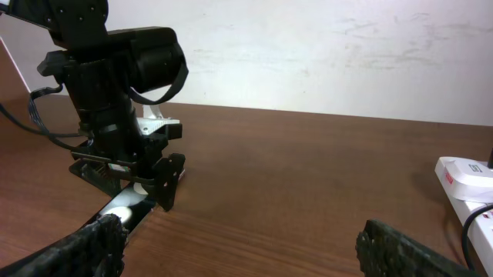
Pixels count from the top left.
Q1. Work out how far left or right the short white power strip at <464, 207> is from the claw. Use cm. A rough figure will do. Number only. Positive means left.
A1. -26

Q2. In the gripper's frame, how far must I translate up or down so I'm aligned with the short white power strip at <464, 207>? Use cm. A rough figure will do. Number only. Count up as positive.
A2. -13

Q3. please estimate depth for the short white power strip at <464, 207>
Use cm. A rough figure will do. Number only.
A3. 29

